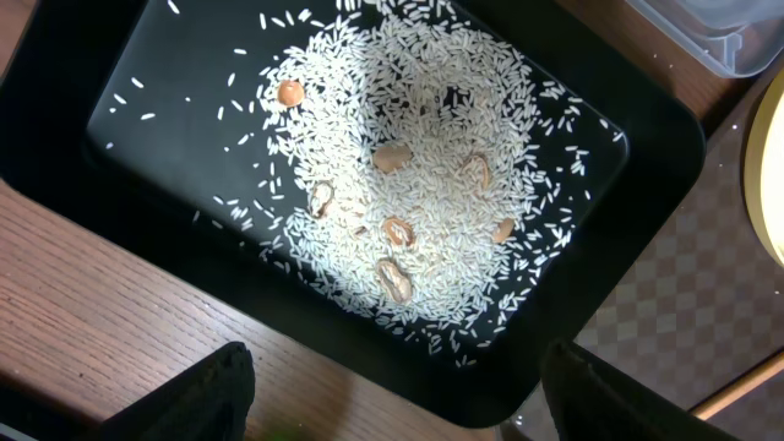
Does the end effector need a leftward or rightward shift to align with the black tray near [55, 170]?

left

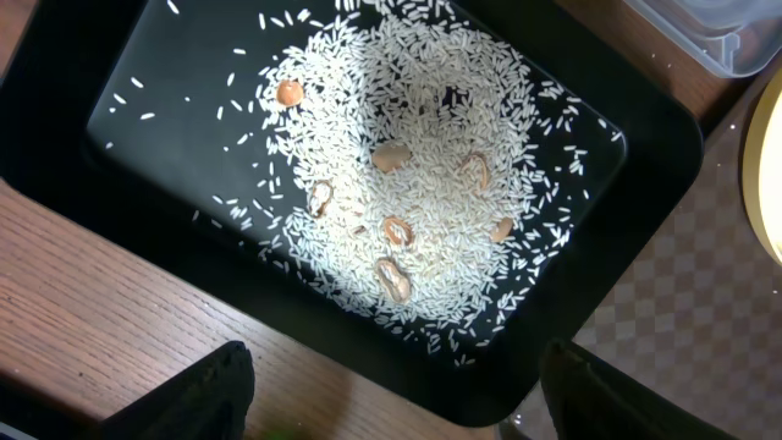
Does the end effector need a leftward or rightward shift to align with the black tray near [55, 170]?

left

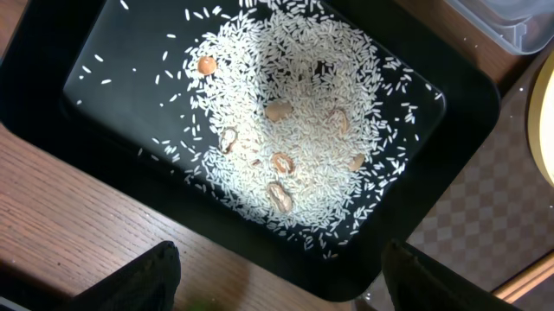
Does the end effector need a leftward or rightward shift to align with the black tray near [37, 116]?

left

